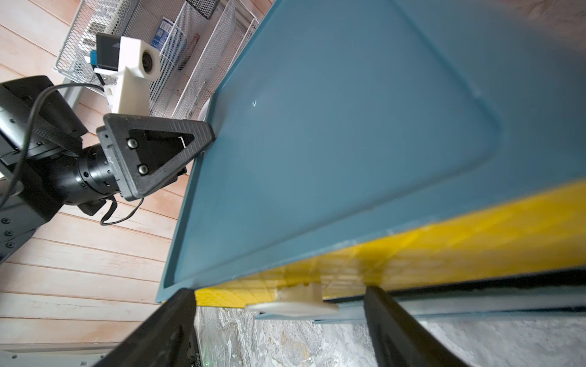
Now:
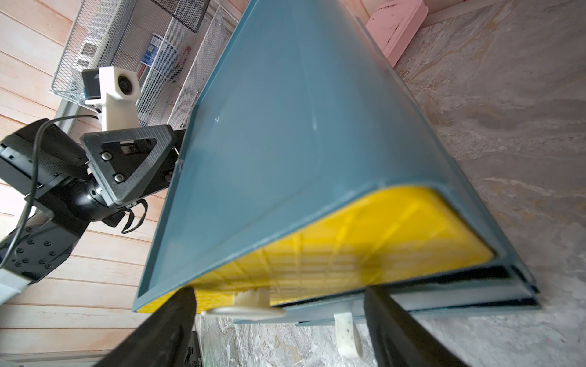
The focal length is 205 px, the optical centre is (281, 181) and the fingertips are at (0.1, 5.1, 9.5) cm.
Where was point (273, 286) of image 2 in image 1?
[327, 281]
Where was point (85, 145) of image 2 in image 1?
[107, 125]
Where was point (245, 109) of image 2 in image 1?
[300, 87]
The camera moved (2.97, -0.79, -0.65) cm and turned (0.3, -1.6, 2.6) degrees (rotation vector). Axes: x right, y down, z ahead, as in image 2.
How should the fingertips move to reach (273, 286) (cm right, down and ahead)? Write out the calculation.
Match in image 1: (327, 281)
Lens distortion: small
Without the rotation = (327, 281) rotated by (-0.3, 1.6, -2.6) degrees = (338, 281)
Shift in x = 338 - 273 = 65 px
Pixels from centre = 338 - 281 = 57 px
Depth = (focal length * move right - pixels from centre * move ahead) / shift = (205 * 2.97 - 57 * (-0.65)) / 65 = (608.85 - (-37.05)) / 65 = 645.9 / 65 = 9.9 cm
Right of the camera: about -0.4 cm
Down from the camera: about 4.8 cm
Offset = (right, down, depth) - fingertips = (-0.4, 4.8, 9.9) - (0.1, 5.1, 9.5) = (-0.5, -0.3, 0.4) cm
Would closing now pinch that exact spot? maybe
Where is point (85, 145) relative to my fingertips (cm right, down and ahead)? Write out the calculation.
Match in image 1: (107, 125)
Lens distortion: small
Without the rotation = (107, 125) rotated by (-0.3, 1.6, -2.6) degrees = (115, 135)
Shift in x = 115 - 85 = 30 px
Pixels from centre = 115 - 281 = -166 px
Depth = (focal length * move right - pixels from centre * move ahead) / shift = (205 * 2.97 - (-166) * (-0.65)) / 30 = (608.85 - 107.9) / 30 = 500.95 / 30 = 16.7 cm
Right of the camera: about -16.0 cm
Down from the camera: about -2.7 cm
Offset = (right, down, depth) - fingertips = (-16.0, -2.7, 16.7) - (0.1, 5.1, 9.5) = (-16.1, -7.8, 7.2) cm
Would closing now pinch that exact spot? no
